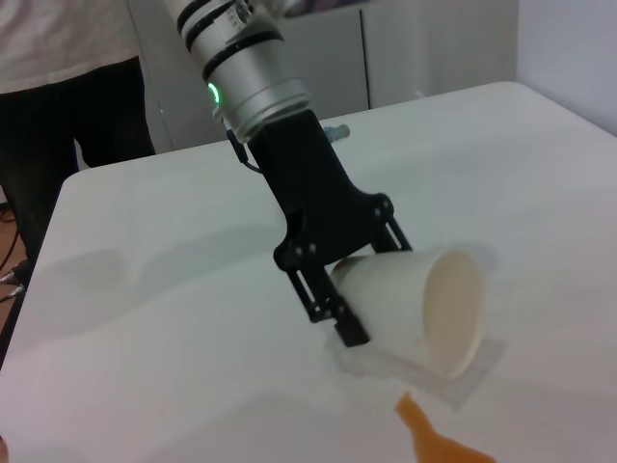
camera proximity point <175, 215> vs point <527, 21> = point <175, 215>
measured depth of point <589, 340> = 0.399 m
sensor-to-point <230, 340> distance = 0.434 m
